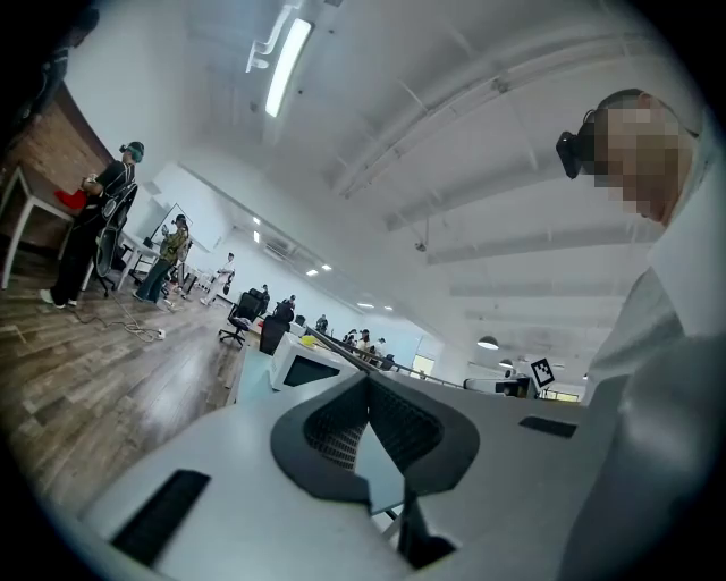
farther from viewpoint point (217, 388) vs point (427, 170)	point (427, 170)
estimated depth of point (401, 415) (m)	0.08
depth of point (388, 157) (m)	1.95
sensor-to-point (363, 175) distance (m)	2.35
farther from lens, point (364, 165) or point (301, 350)	point (364, 165)
point (364, 165) to point (363, 175) straight line (m)	0.17
